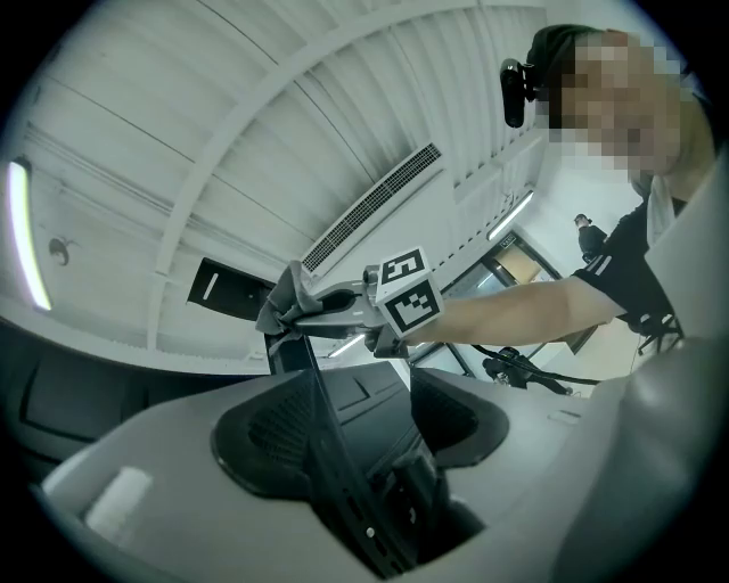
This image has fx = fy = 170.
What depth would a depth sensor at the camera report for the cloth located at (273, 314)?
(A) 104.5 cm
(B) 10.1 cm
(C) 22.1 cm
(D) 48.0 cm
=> C
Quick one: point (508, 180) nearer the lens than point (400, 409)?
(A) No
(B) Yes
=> A
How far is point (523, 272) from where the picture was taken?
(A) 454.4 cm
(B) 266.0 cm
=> B
